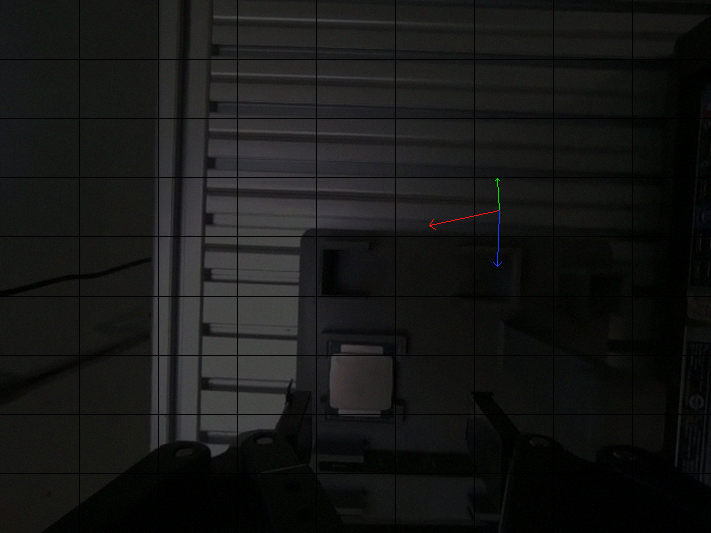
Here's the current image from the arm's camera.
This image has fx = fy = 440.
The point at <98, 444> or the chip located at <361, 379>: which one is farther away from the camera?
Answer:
point at <98, 444>
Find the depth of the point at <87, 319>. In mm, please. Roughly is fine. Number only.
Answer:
1172
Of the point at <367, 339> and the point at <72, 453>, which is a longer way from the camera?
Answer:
point at <72, 453>
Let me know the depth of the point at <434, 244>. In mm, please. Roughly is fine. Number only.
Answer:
305
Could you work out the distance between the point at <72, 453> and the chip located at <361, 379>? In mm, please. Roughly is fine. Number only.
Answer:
1265
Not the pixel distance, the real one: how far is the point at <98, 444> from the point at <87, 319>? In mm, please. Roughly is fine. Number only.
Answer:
346
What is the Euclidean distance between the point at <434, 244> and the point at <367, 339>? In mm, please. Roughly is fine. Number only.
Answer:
80
